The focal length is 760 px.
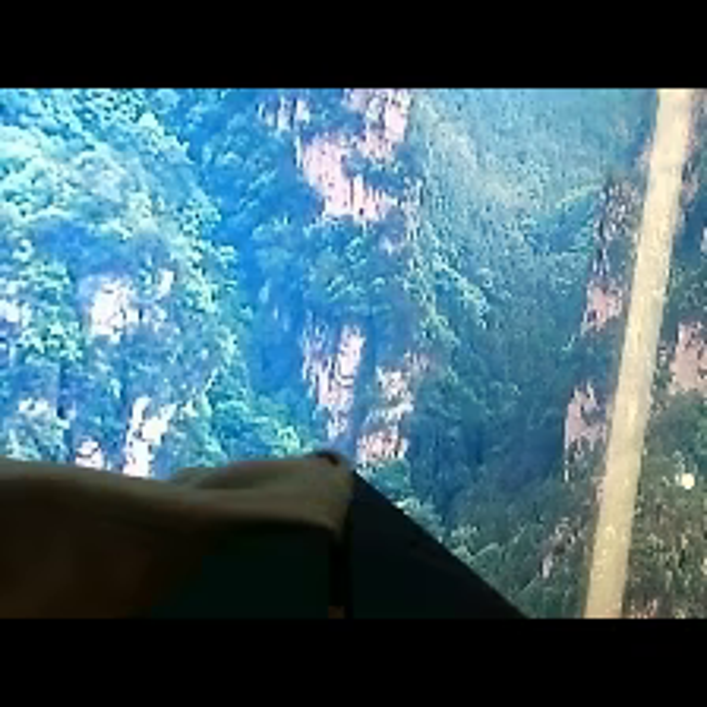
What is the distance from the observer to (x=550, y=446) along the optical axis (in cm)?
39.3

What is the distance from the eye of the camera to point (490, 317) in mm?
378

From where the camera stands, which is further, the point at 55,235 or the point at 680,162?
the point at 680,162

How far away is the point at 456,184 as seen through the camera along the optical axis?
0.368m

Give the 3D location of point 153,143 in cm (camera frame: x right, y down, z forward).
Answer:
(-7.3, -9.2, 31.5)

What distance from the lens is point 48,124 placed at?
300 millimetres

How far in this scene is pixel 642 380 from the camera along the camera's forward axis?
1.365 feet

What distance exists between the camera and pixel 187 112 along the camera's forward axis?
1.047ft

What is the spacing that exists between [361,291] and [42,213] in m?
0.141

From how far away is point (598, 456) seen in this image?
0.406m

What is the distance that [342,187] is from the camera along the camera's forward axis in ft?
1.137

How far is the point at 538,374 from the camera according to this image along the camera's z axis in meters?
0.390

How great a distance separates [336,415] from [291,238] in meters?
0.083

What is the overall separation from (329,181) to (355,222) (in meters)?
0.022

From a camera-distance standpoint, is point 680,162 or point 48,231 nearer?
point 48,231

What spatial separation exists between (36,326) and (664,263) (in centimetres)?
32.8

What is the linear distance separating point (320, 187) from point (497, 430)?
149mm

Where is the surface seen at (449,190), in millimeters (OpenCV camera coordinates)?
(58, -85, 367)

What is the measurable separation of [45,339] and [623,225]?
29.9cm

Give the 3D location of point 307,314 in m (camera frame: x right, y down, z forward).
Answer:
(-0.010, -0.023, 0.342)
